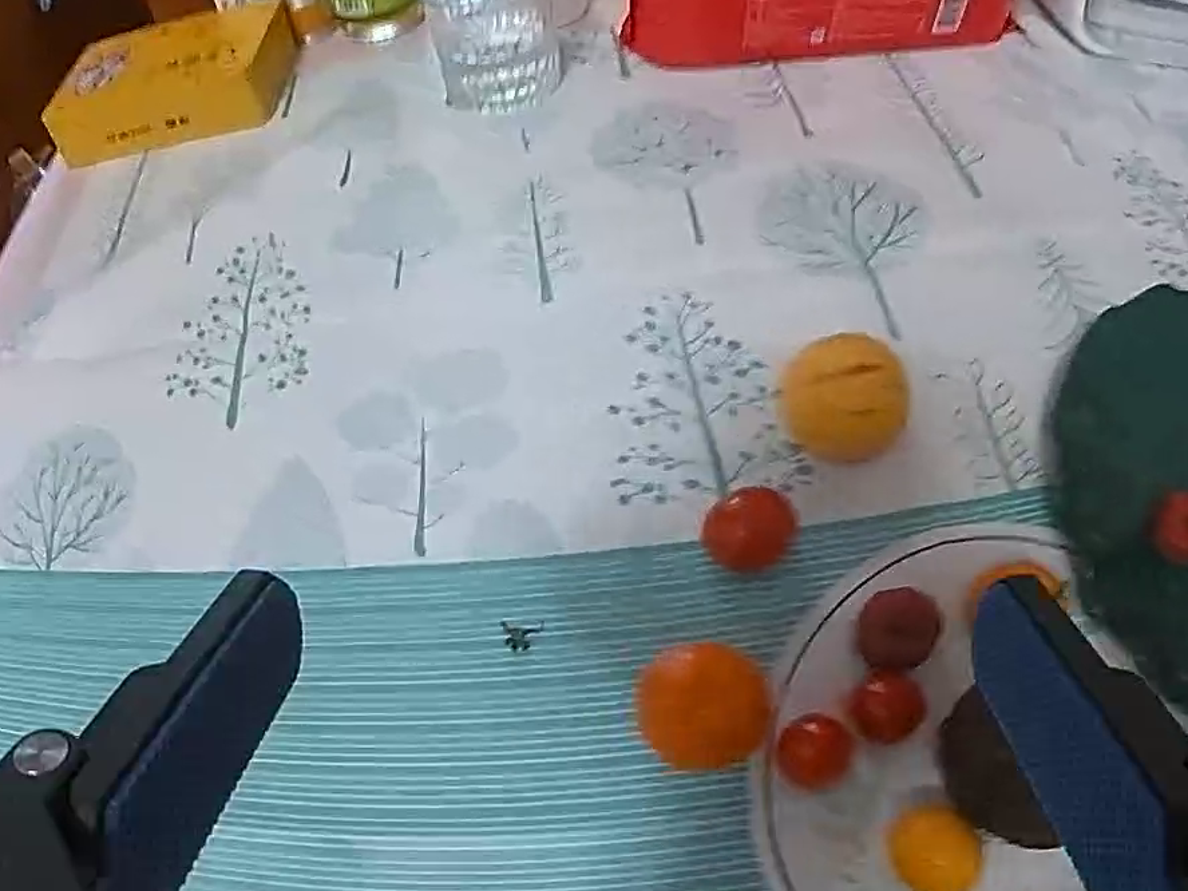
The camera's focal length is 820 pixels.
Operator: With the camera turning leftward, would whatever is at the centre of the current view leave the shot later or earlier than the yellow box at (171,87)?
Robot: earlier
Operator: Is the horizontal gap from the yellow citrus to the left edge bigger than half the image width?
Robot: yes
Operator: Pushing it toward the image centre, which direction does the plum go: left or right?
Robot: left
